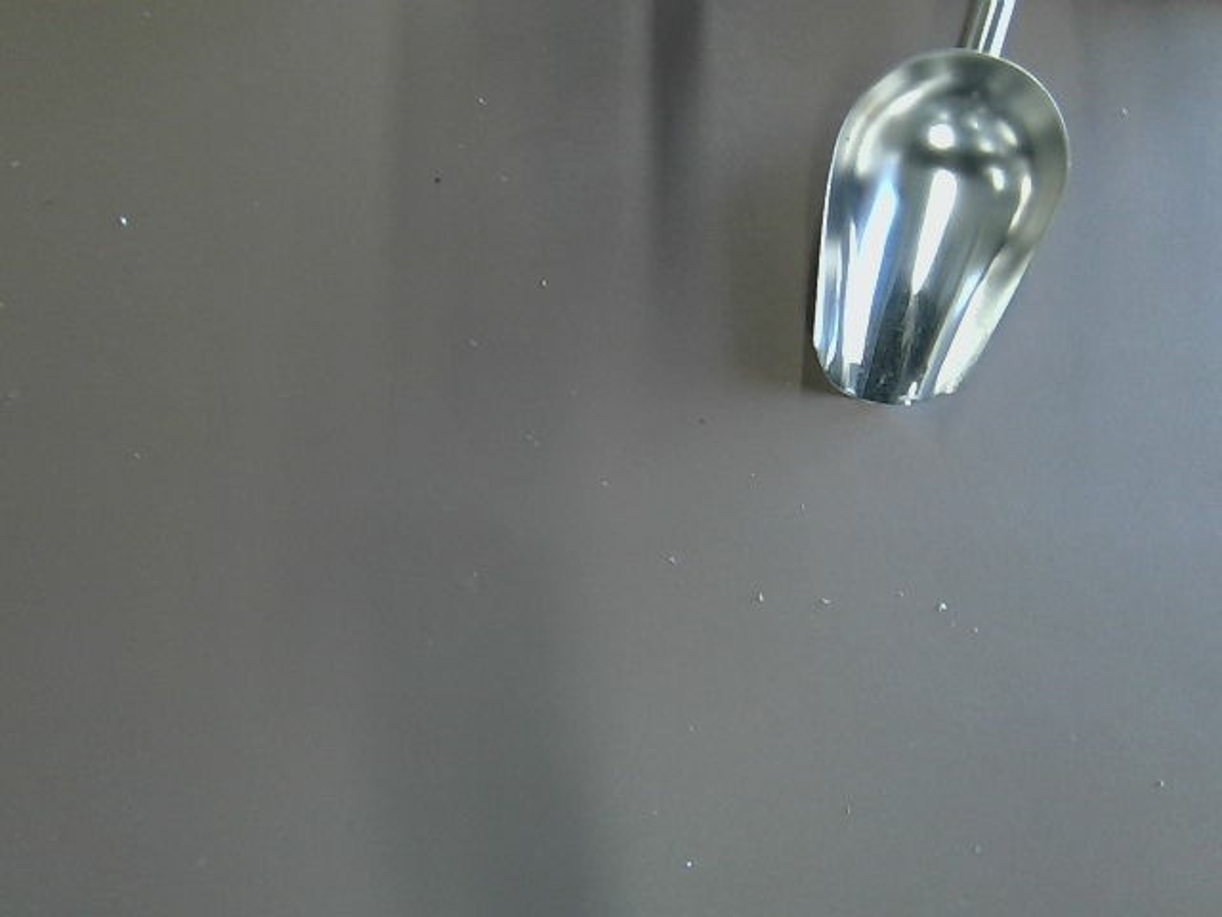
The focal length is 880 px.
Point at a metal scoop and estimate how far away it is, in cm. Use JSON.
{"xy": [951, 151], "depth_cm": 37.8}
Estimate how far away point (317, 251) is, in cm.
40.8
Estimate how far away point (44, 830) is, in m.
0.394
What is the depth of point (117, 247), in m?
0.411
